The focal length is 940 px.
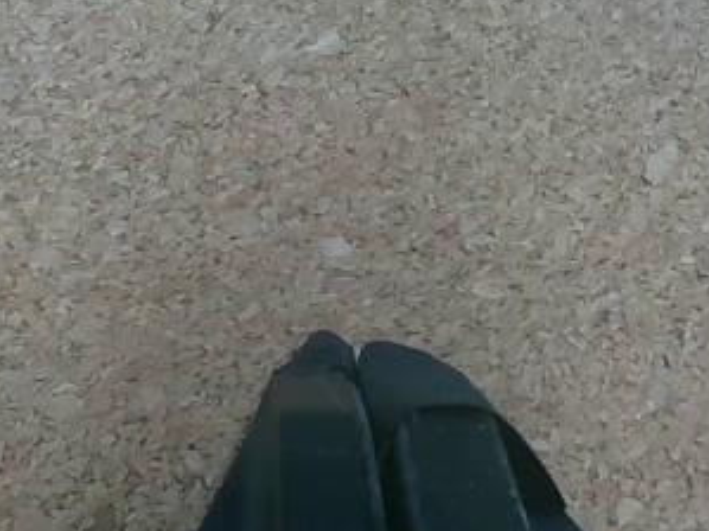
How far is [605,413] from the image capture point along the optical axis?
106 mm

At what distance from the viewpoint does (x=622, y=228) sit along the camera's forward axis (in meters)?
0.121

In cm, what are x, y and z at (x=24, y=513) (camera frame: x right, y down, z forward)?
(-3.4, 2.6, 9.3)

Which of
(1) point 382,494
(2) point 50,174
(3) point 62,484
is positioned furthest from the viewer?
(2) point 50,174

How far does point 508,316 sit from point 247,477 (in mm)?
47

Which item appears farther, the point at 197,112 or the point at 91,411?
the point at 197,112

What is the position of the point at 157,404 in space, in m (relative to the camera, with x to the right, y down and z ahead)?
(-0.022, 0.015, 0.101)

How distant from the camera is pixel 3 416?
3.88 inches

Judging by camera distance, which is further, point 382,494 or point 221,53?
point 221,53

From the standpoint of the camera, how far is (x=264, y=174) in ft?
0.394

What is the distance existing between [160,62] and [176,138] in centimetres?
1.4

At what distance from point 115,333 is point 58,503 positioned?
0.068ft

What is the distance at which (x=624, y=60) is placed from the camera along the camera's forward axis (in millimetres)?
138

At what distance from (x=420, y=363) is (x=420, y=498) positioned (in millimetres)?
29

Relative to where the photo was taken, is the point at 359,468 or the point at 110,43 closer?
the point at 359,468

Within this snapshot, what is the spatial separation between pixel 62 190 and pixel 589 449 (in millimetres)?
70

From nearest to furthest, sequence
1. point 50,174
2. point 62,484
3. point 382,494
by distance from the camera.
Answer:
point 382,494
point 62,484
point 50,174

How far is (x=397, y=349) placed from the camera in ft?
0.338

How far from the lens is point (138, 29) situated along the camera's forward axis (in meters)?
0.133

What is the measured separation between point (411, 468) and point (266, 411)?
18mm

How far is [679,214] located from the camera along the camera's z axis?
123mm

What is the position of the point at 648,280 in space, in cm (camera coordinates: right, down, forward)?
(3.6, 0.2, 11.7)

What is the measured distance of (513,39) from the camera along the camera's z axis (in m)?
0.138
